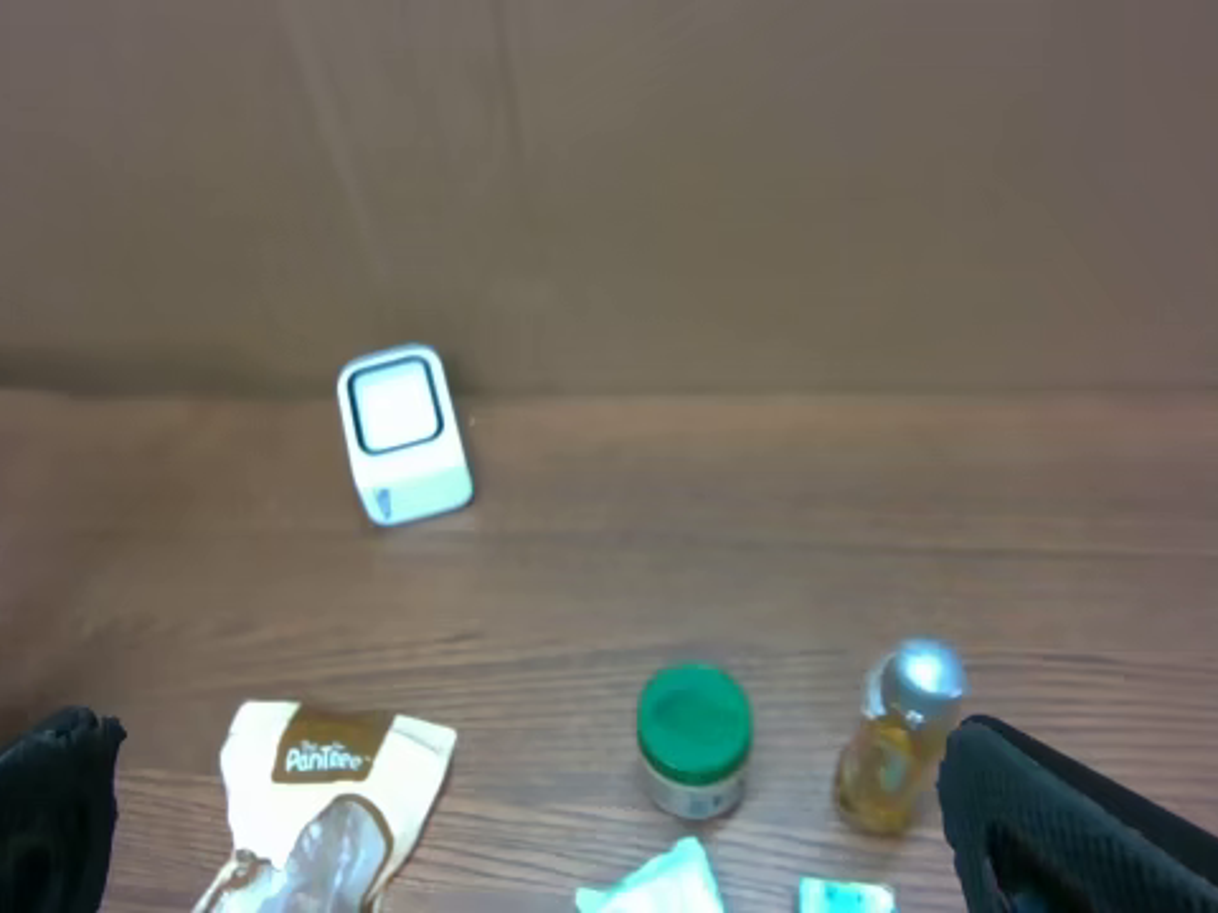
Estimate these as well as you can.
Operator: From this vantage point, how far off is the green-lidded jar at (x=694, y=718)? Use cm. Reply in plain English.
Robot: It's about 46.5 cm away.
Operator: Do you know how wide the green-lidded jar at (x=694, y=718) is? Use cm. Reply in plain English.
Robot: I'd say 6.1 cm.
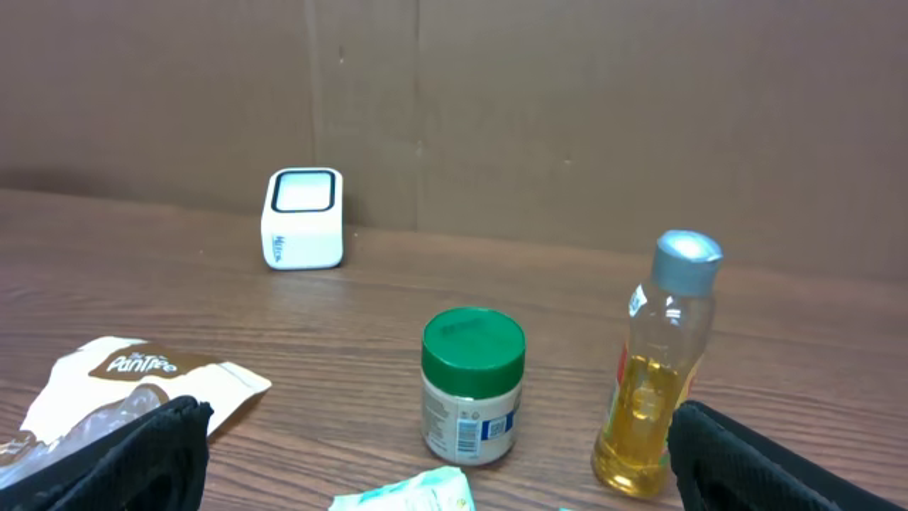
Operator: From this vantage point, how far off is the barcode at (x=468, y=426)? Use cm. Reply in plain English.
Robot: It's about 28.0 cm away.
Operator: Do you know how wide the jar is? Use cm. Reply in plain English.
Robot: I'd say 6.0 cm.
